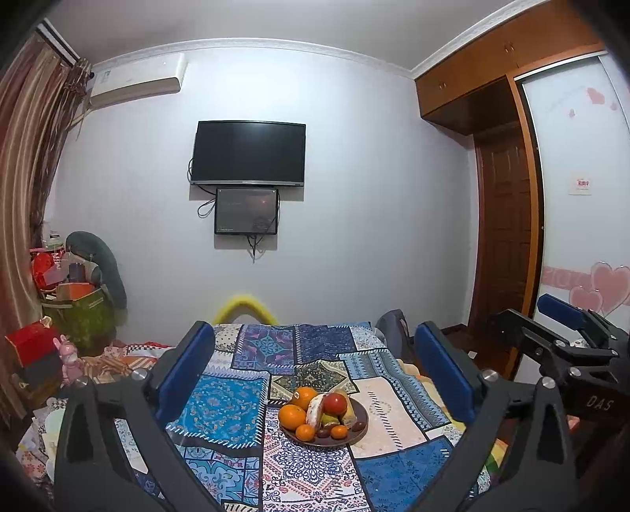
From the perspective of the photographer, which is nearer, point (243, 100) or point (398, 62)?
point (243, 100)

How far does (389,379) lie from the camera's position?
603mm

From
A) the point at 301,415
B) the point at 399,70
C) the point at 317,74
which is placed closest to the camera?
the point at 301,415

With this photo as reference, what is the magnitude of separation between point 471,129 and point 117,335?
351.1 centimetres

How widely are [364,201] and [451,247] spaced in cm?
98.6

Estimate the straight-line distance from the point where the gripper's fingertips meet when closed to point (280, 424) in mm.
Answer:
455

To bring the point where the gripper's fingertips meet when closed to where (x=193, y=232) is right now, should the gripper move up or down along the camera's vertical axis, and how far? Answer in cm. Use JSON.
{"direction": "up", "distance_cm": 17.1}

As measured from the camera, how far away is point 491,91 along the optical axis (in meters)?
1.054

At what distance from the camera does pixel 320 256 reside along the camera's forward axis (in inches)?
64.87

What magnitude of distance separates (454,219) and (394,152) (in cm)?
84.8

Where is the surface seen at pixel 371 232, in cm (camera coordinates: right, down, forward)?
(40.6, -15.2, 173.2)

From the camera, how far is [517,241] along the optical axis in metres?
1.506

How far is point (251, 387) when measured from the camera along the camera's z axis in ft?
1.833

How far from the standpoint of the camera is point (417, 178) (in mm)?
1800

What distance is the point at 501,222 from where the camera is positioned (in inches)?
65.88

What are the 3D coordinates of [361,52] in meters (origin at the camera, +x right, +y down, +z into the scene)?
(0.382, -1.699, 1.501)

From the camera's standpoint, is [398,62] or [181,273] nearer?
[181,273]

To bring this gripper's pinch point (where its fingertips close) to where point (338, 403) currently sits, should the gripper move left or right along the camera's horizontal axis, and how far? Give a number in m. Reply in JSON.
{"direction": "right", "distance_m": 0.045}

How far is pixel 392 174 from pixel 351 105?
24.81 inches

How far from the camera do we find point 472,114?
146.8 centimetres

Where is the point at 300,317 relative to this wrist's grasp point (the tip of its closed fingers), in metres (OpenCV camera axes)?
(-0.108, 0.407, 1.522)

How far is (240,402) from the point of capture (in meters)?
0.493

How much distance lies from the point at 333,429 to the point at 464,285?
2.217m

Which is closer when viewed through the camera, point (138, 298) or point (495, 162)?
point (138, 298)

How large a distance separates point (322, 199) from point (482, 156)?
5.481 feet

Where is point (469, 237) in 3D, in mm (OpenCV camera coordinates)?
(1502, -162, 2032)

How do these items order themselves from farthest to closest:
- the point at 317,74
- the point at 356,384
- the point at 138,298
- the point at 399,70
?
the point at 399,70 > the point at 317,74 > the point at 138,298 > the point at 356,384
